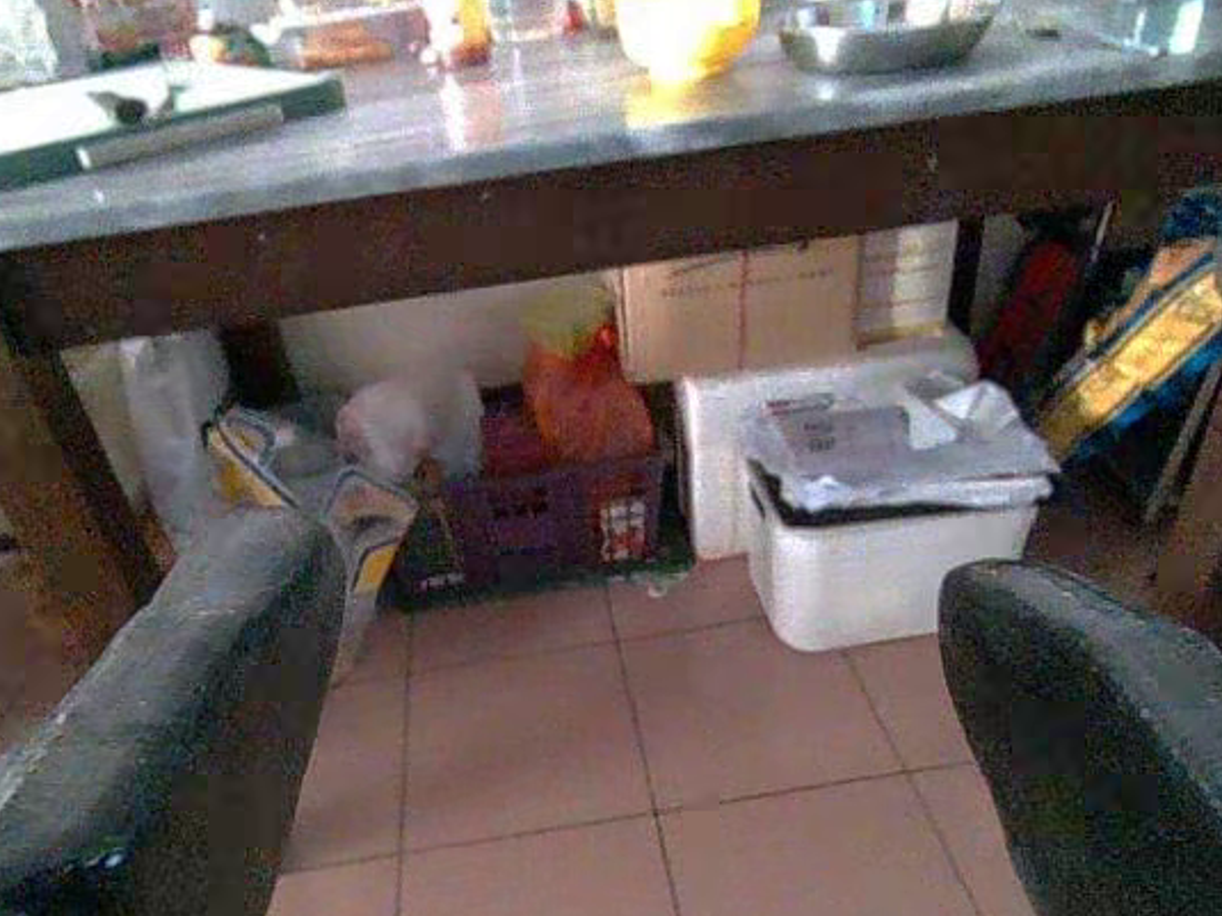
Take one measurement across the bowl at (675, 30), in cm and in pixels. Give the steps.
Physical size ≈ 9.6 cm
Opposite edges: (619, 34), (756, 26)
Apparent size = sqrt((756 - 619)^2 + (34 - 26)^2) = 137 px
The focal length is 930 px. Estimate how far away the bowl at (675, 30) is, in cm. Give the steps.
Distance from the camera = focal length * physical size / apparent size = 930 * 9.6 / 137 = 65.2 cm
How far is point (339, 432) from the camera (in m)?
1.172
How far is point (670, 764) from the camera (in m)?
1.051
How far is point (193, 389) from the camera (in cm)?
112.1
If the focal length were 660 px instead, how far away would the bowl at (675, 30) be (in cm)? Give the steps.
Distance from the camera = focal length * physical size / apparent size = 660 * 9.6 / 137 = 46.2 cm
